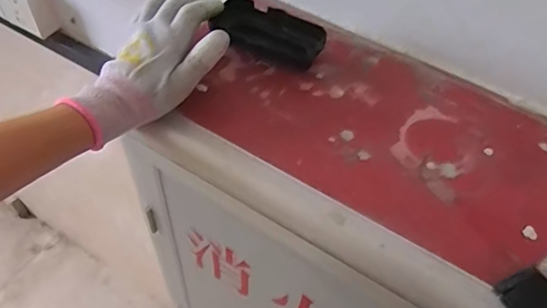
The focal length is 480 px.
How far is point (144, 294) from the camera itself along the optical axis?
166.8cm

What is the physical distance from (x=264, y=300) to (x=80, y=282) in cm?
137.2

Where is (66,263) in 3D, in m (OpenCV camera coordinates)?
(-0.729, 0.384, 1.709)

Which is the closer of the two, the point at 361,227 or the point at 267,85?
the point at 361,227

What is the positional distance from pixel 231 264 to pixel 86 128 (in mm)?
216

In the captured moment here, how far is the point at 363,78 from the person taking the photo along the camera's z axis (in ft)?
1.44

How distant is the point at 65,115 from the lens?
338 mm

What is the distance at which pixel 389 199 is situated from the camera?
0.37 metres

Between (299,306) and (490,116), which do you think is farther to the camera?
(299,306)

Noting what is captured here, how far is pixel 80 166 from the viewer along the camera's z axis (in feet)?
5.47

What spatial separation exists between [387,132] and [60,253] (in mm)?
1616

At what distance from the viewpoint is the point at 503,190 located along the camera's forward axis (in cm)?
37.4

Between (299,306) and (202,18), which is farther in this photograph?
(299,306)

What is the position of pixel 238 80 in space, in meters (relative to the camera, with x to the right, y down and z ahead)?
(-0.032, -0.066, 0.433)

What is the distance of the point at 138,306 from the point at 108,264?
0.608 feet

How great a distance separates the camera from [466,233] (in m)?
0.35

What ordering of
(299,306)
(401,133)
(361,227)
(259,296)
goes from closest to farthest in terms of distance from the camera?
(361,227) < (401,133) < (299,306) < (259,296)

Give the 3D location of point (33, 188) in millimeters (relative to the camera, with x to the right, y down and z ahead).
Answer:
(-841, 121, 1693)

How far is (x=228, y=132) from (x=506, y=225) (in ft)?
0.73

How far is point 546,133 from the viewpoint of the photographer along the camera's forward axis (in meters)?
0.41

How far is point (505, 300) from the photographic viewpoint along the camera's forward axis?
1.042 feet

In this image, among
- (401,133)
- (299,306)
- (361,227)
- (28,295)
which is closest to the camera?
(361,227)

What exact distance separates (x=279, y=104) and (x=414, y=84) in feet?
0.41
